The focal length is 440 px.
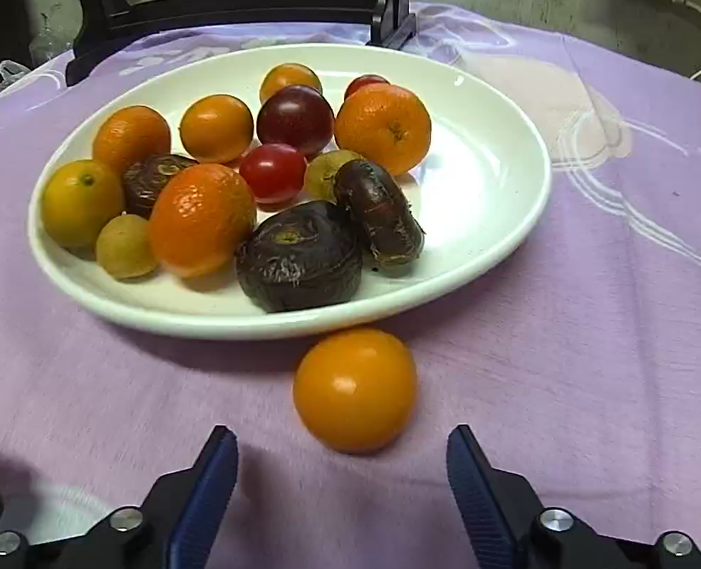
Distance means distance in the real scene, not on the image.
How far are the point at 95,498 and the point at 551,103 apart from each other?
0.343 meters

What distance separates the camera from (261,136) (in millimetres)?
214

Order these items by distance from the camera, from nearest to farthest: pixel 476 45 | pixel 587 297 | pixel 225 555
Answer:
pixel 225 555 → pixel 587 297 → pixel 476 45

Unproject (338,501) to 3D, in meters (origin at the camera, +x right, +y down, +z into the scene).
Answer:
(-0.004, 0.065, 0.120)

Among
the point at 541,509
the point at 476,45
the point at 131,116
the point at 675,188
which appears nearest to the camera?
the point at 541,509

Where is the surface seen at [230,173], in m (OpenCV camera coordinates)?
(-0.043, -0.041, 0.151)

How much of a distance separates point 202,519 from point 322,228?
3.96 inches

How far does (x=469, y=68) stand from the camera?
31.3 cm

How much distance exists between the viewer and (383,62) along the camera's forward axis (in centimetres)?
27.6

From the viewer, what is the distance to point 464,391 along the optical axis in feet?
0.473

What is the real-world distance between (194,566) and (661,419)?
6.33 inches

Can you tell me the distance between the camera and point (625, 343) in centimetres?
15.2

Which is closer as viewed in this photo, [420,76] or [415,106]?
[415,106]

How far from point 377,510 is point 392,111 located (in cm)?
16.0

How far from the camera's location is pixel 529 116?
26.5 centimetres

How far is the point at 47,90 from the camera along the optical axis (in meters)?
0.375

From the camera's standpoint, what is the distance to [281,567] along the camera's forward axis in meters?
0.106

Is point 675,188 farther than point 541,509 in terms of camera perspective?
Yes

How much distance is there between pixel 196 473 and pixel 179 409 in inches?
2.13

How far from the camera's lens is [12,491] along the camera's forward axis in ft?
0.369

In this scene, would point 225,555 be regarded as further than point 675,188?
No

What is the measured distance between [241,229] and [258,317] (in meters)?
0.045

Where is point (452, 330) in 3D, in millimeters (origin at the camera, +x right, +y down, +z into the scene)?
(38, 17, 161)
